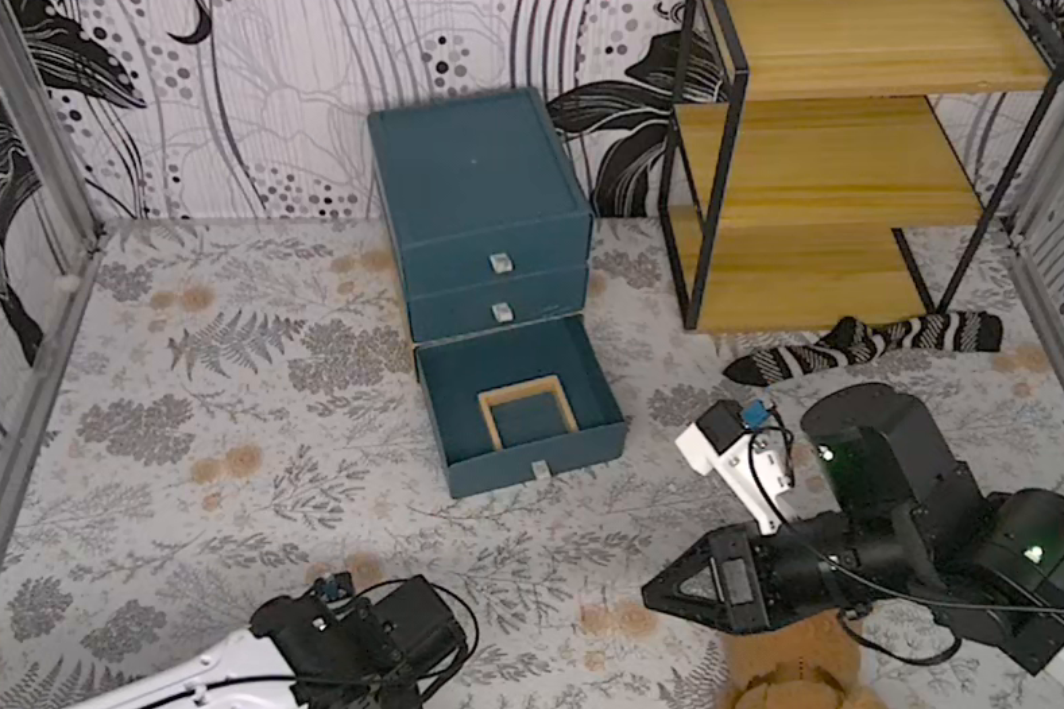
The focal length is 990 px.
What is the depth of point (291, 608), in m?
0.610
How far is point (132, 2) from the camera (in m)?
1.031
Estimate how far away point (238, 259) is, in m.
1.208
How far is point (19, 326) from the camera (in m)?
1.118
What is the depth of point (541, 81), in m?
1.126
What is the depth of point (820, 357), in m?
1.072
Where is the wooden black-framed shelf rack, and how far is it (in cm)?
(808, 119), 113.6 cm
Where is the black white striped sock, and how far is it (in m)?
(848, 343), 1.094 m
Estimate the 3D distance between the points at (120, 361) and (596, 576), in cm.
58.3
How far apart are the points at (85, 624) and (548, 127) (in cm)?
65.5
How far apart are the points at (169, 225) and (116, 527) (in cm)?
42.5
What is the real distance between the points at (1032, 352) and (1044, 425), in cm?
10.1
